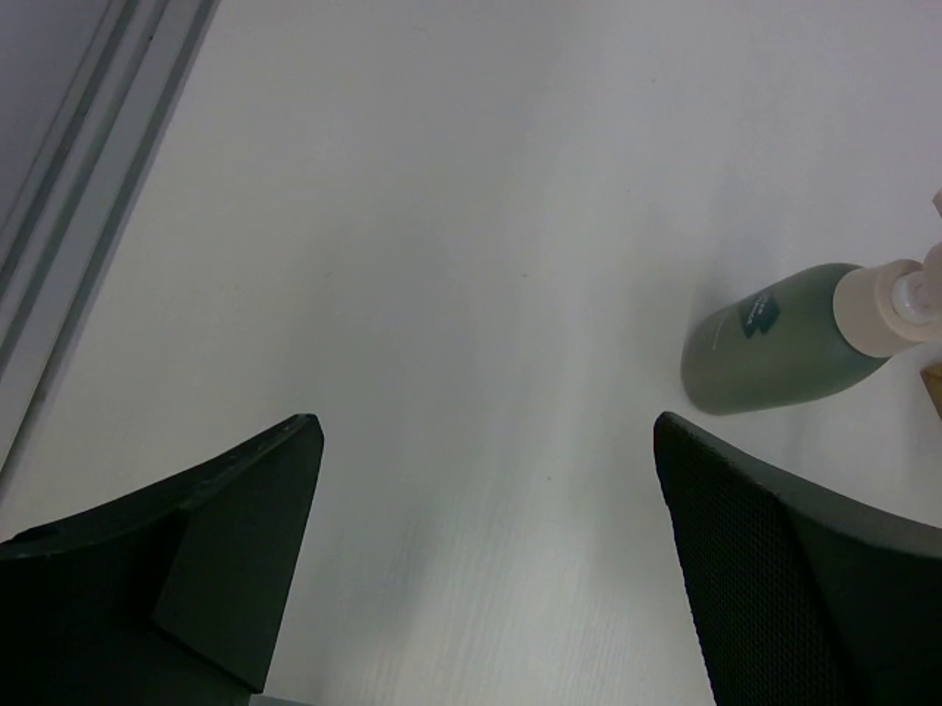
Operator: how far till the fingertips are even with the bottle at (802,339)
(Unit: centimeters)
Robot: 12.3 cm.
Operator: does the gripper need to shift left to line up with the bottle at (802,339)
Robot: No.
